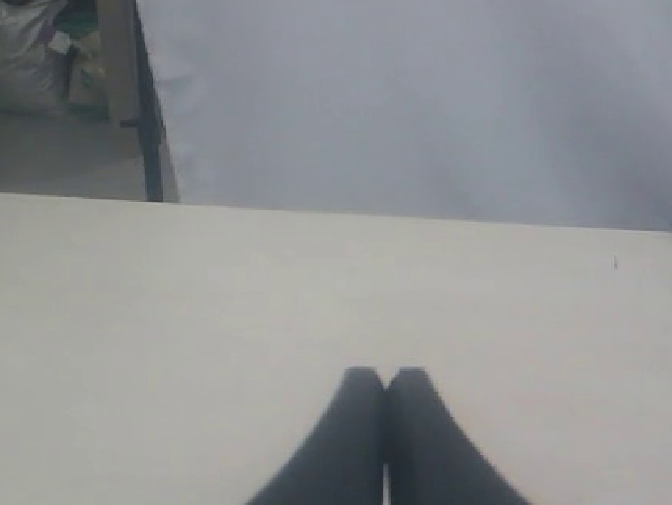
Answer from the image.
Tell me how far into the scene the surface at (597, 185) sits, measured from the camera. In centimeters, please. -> 79.0 centimeters
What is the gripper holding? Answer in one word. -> Nothing
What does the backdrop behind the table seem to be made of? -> It seems to be made of fabric.
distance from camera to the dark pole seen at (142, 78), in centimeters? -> 79.4 centimeters
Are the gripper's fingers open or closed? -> The gripper's fingers are closed, or very nearly so.
